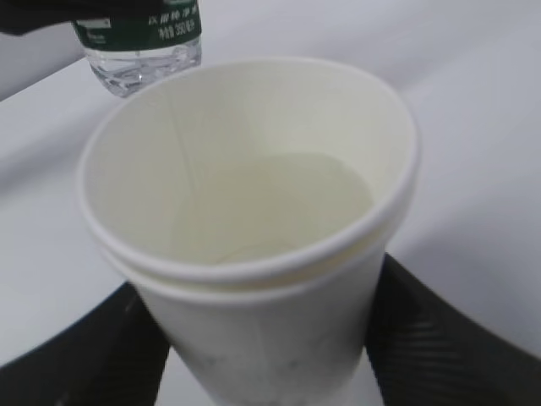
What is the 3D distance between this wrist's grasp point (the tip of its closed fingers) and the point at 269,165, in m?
0.033

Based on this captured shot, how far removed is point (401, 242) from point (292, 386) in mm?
129

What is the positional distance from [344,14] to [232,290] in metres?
0.435

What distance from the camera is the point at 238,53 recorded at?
468 mm

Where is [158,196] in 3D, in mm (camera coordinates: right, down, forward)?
(-32, 3, 118)

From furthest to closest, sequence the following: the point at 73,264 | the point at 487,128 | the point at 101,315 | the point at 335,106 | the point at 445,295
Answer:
the point at 73,264 → the point at 487,128 → the point at 445,295 → the point at 335,106 → the point at 101,315

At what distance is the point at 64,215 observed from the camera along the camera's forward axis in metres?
0.344

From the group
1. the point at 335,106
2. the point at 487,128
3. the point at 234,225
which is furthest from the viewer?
the point at 487,128

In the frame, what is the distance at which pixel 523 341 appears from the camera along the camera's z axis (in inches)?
6.37

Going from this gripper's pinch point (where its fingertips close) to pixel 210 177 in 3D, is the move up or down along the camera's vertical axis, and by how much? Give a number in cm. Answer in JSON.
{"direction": "up", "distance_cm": 2.9}

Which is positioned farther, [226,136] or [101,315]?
[226,136]

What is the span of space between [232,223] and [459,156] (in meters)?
0.162

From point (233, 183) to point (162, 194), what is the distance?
24mm

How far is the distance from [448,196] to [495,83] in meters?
0.107

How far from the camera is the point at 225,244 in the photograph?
0.473ft

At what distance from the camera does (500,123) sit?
25.1cm

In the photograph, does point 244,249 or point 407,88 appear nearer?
point 244,249

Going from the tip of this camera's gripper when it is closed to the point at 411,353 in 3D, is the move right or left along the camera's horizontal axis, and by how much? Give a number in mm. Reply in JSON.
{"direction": "right", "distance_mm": 29}

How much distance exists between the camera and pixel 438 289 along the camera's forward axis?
0.189 metres

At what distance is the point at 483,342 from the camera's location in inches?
2.91

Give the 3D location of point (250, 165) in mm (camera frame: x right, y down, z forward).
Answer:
(-7, -7, 129)

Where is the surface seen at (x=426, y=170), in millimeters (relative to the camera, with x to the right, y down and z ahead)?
(90, -10, 244)

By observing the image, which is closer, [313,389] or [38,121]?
[313,389]

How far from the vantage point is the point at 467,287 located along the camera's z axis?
18.5cm

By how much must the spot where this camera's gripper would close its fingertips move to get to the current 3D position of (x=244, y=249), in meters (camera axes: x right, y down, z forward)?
(-0.009, -0.004, 0.026)

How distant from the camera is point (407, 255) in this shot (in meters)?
0.207

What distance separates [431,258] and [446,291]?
19 mm
